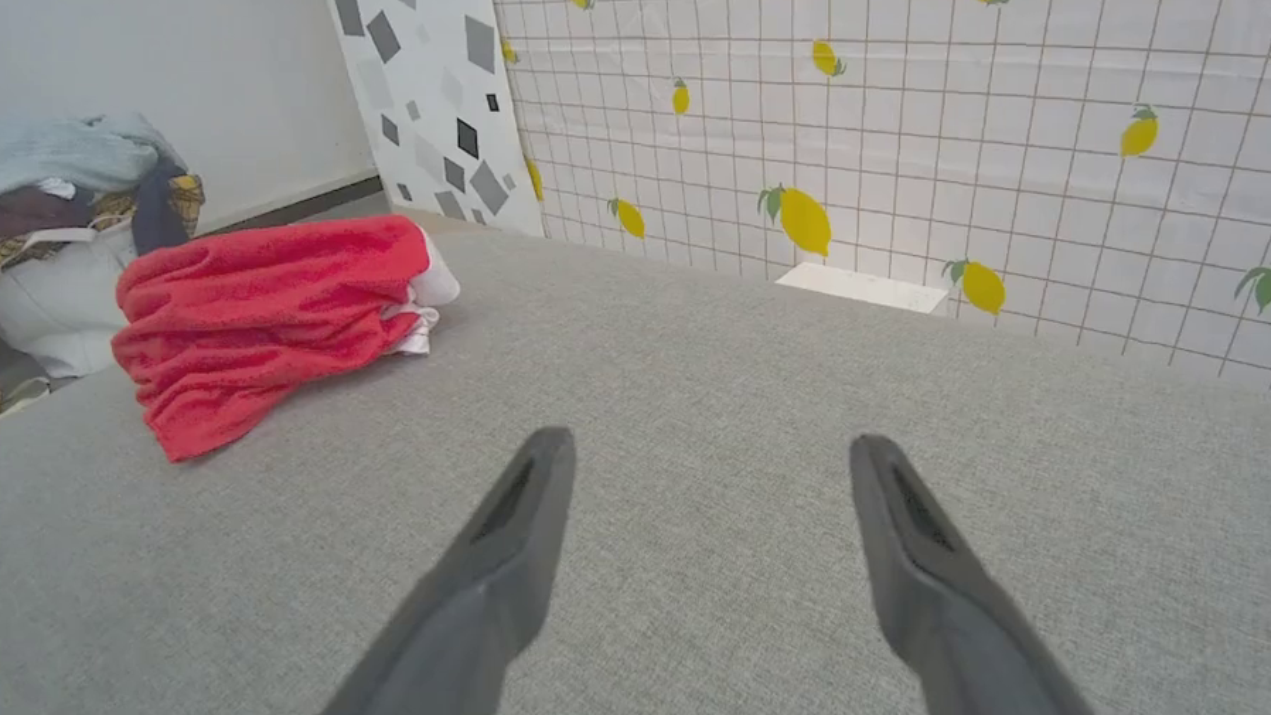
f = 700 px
Prompt: The garment at [271, 310] less wide than 4.9 inches?
Response: Yep

Prompt: Need the garment at [271, 310]'s length. I need it in inches.
Response: ~6.5 inches

Prompt: Depth reading at the garment at [271, 310] in inches?
Response: ~13.5 inches

